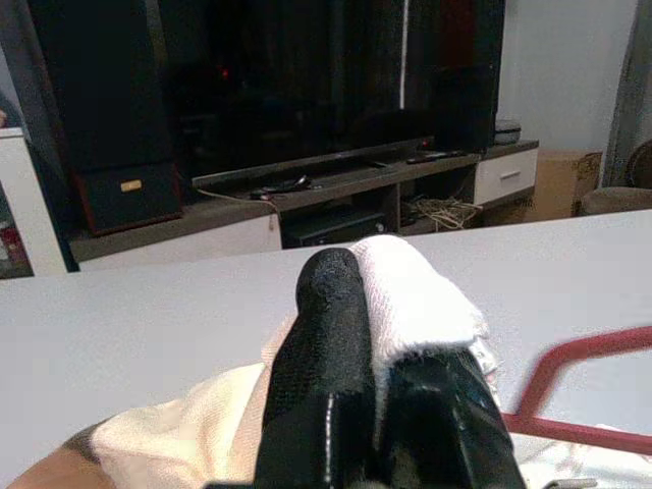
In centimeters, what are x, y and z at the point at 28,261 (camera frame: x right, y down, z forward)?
(-64.7, 3.8, 88.1)

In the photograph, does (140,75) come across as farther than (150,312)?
Yes

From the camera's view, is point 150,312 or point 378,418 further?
point 150,312

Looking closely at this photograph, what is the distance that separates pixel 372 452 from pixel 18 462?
0.953 feet

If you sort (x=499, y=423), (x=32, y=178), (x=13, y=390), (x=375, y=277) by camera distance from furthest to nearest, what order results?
(x=32, y=178)
(x=13, y=390)
(x=375, y=277)
(x=499, y=423)

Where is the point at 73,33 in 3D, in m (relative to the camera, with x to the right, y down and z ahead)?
(-0.529, -0.436, 0.850)

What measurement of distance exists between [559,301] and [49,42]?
1.01 meters

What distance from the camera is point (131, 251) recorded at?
3.177ft

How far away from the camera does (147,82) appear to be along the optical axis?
0.94 metres

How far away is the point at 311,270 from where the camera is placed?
3.46 inches

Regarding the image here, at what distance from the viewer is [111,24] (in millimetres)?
881

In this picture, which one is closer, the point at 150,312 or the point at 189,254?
the point at 150,312

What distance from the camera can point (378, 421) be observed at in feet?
0.21

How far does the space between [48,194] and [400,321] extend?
1.08 metres

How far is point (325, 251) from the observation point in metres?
0.10

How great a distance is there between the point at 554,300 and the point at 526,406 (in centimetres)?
26.2

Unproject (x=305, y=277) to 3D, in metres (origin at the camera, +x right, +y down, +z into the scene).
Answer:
(-0.005, 0.007, 0.087)

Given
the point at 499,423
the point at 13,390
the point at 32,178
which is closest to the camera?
the point at 499,423

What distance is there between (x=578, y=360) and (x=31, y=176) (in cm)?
99.3

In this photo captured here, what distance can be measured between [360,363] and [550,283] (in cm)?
43.0

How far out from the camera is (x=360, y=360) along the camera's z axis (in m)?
0.06

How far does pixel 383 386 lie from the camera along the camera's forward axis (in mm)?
63

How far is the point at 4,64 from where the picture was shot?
1004mm
